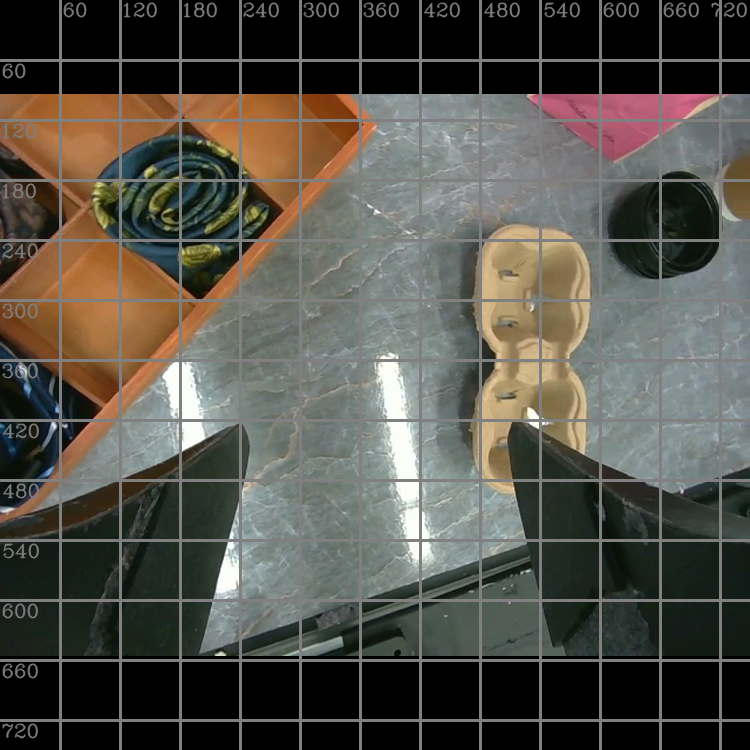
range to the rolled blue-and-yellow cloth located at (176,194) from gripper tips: 23 centimeters
